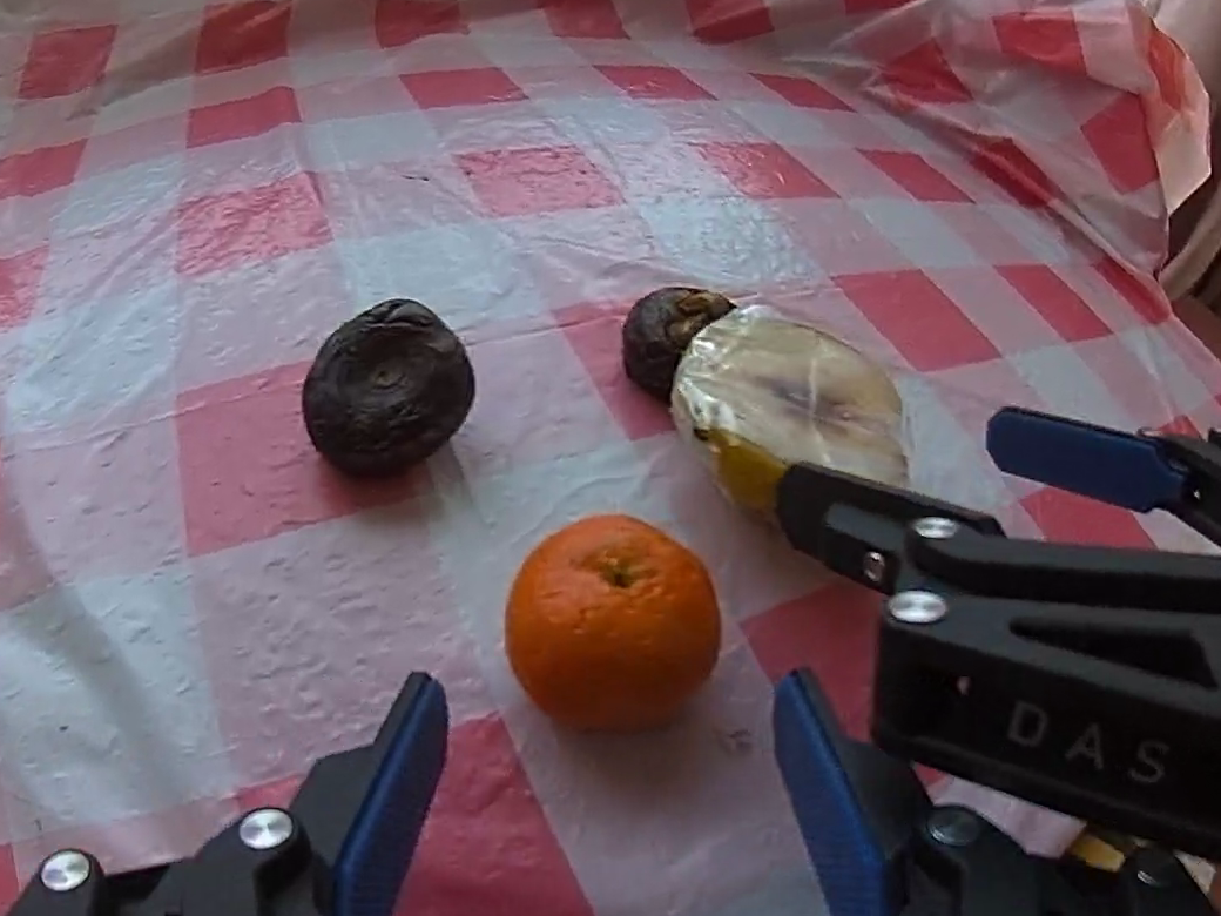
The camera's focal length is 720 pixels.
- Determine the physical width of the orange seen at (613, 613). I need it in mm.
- 38 millimetres.
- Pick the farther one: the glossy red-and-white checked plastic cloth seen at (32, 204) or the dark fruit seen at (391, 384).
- The glossy red-and-white checked plastic cloth.
